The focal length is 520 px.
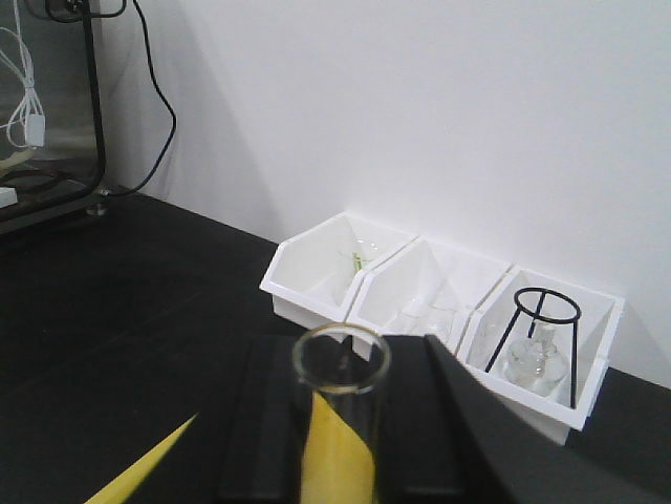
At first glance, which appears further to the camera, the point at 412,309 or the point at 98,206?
the point at 98,206

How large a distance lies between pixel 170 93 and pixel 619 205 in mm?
879

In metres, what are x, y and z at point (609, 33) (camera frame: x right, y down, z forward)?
(0.338, -0.252, 0.644)

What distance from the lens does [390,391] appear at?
0.326 feet

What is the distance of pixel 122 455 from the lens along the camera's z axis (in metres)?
0.568

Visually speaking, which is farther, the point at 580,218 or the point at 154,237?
the point at 154,237

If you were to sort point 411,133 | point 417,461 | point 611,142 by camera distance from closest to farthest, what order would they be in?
point 417,461 < point 611,142 < point 411,133

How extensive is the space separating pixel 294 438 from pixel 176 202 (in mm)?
1189

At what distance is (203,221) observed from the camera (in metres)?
1.156

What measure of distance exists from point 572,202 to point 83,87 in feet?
2.970

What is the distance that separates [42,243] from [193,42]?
48.9 cm

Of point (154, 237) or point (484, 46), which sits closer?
point (484, 46)

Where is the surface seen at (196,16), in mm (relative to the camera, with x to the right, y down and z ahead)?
(-267, -426, 1005)

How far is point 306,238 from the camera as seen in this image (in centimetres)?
85.1

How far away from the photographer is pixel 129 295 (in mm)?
860

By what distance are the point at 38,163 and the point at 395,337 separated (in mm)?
1081

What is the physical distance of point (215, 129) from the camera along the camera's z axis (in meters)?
1.070

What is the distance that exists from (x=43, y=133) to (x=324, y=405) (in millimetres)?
1083

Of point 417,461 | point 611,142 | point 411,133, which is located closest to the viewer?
point 417,461

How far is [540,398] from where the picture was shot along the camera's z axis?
598mm

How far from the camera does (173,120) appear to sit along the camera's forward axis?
1.121 metres

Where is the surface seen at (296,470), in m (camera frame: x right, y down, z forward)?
(-0.006, 0.038, 0.084)

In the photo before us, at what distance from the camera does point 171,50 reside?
1.070 meters
